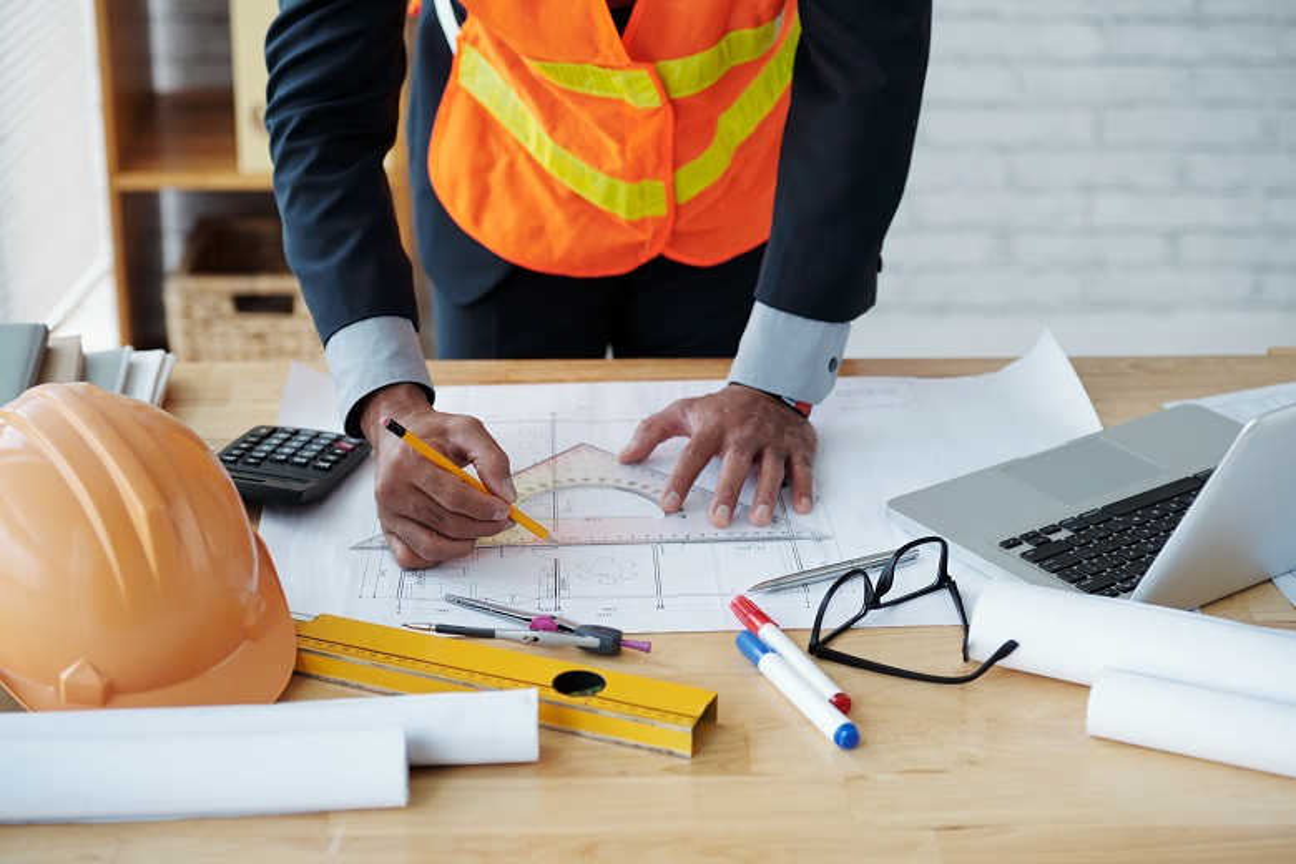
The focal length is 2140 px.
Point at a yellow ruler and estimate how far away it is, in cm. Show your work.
Location: (505, 672)
Edge pixels: (299, 638), (711, 725)
Span in pixels = √((711 − 299)² + (725 − 638)²) = 421 px
Actual span ≈ 24.2 cm
Depth = focal length × actual span ÷ span in pixels = 2140 × 24.2 ÷ 421 = 123.0 cm
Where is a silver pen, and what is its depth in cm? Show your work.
Location: (828, 572)
Edge pixels: (748, 590), (916, 552)
Span in pixels = √((916 − 748)² + (590 − 552)²) = 172 px
Actual span ≈ 10.9 cm
Depth = focal length × actual span ÷ span in pixels = 2140 × 10.9 ÷ 172 = 135.6 cm
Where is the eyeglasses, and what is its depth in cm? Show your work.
Location: (881, 603)
Edge pixels: (819, 608), (1016, 643)
Span in pixels = √((1016 − 819)² + (643 − 608)²) = 200 px
Actual span ≈ 12.3 cm
Depth = focal length × actual span ÷ span in pixels = 2140 × 12.3 ÷ 200 = 131.6 cm
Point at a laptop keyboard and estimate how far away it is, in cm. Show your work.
Location: (1109, 539)
Edge pixels: (1039, 567), (1210, 474)
Span in pixels = √((1210 − 1039)² + (567 − 474)²) = 195 px
Actual span ≈ 12.6 cm
Depth = focal length × actual span ÷ span in pixels = 2140 × 12.6 ÷ 195 = 138.3 cm
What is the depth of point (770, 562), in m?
1.375
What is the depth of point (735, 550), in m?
1.393
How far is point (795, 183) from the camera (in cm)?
155.4
